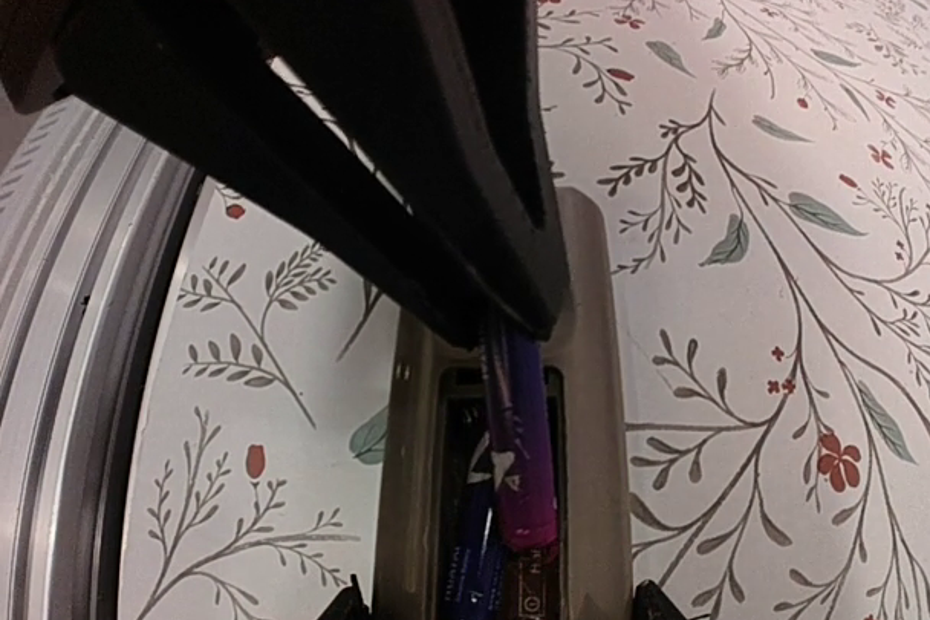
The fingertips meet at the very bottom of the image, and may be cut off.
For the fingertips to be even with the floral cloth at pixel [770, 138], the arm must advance thirteen centimetres.
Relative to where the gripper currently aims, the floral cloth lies eleven centimetres to the right and nine centimetres up.
